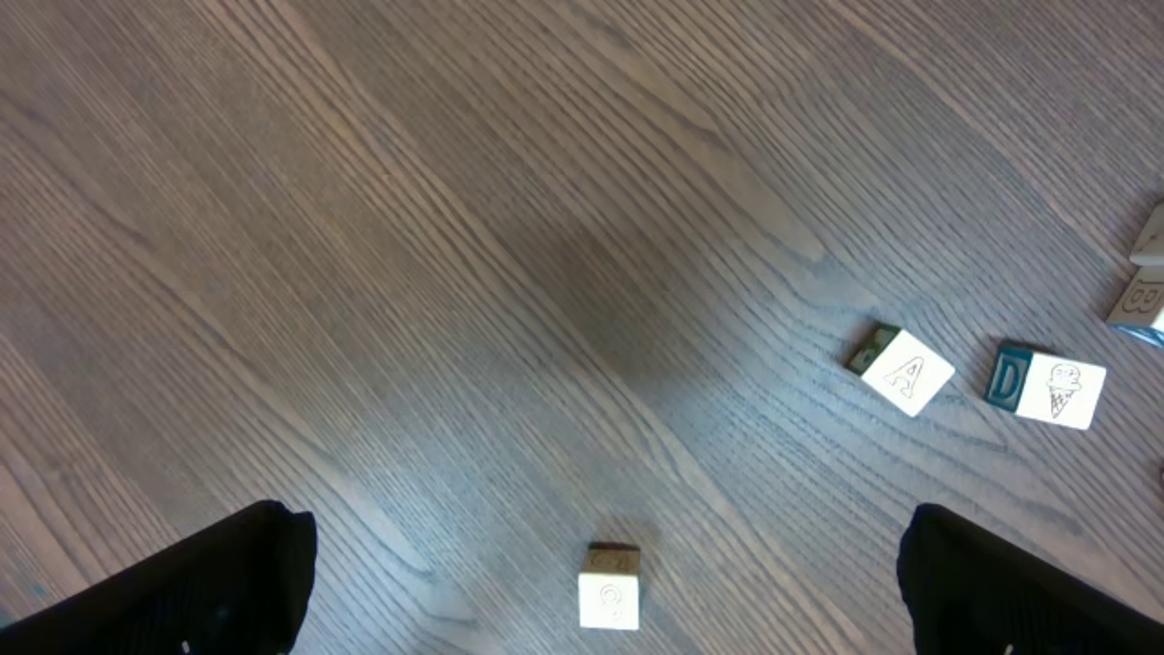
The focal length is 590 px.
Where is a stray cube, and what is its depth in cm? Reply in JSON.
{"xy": [608, 579], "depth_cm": 30.1}
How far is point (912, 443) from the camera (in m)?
0.299
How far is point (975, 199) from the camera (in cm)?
28.4
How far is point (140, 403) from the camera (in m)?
0.367
